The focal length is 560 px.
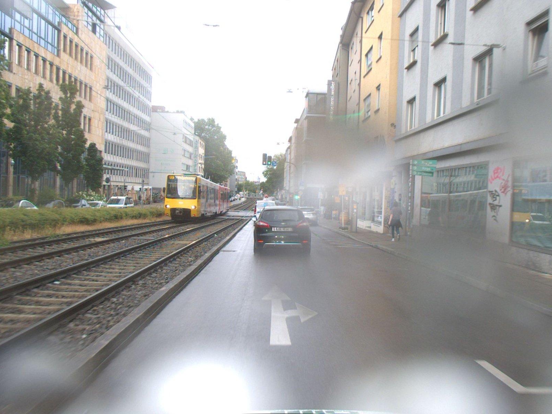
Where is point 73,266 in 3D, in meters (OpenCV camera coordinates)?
(-4.73, 1.34, 13.14)

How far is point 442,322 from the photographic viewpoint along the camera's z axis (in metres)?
7.69

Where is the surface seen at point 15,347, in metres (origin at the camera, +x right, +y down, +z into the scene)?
(-2.65, 1.37, 5.73)

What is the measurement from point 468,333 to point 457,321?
64 centimetres

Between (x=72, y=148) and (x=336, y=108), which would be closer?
(x=72, y=148)

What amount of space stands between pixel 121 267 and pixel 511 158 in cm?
1030

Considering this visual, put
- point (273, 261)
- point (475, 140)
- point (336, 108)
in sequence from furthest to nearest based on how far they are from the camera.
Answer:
point (336, 108) > point (475, 140) > point (273, 261)

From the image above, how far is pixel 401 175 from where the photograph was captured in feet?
91.0

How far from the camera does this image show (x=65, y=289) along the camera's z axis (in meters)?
10.1

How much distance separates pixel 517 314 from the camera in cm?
834

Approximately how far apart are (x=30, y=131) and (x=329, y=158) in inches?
996

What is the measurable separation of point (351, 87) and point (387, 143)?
1880 cm

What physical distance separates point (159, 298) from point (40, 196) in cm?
3675

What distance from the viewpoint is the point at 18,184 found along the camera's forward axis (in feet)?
150

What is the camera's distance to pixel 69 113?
46.8 meters

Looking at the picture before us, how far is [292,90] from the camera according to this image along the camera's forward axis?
4267 centimetres

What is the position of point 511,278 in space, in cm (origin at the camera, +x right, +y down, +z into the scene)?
(483, 140, 1137)

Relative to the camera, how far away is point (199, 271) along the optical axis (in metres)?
12.8

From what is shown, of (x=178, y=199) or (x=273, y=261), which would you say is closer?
(x=273, y=261)

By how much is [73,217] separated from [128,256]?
972 cm

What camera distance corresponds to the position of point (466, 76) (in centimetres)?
1858

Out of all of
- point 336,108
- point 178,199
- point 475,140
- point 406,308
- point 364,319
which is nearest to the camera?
point 364,319

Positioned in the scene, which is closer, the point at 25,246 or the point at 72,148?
the point at 25,246
